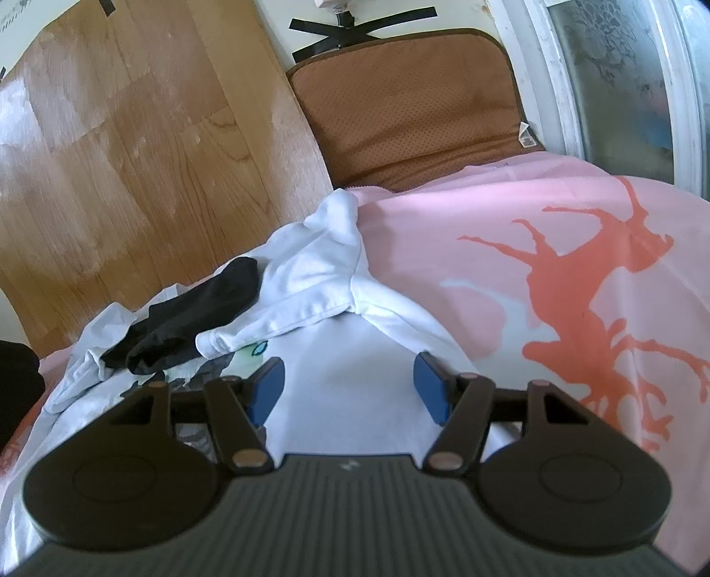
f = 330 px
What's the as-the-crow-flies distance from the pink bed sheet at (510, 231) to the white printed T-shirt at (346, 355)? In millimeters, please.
Around 154 millimeters.
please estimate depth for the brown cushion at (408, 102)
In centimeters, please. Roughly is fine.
38 centimeters from the camera.
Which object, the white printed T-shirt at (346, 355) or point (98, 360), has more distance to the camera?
Point (98, 360), I'd say.
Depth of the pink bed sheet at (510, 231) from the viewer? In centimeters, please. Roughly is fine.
22 centimeters or so.
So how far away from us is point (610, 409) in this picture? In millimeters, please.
Close to 83 millimeters.
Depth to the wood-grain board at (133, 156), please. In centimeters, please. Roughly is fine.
Estimated at 37 centimeters.
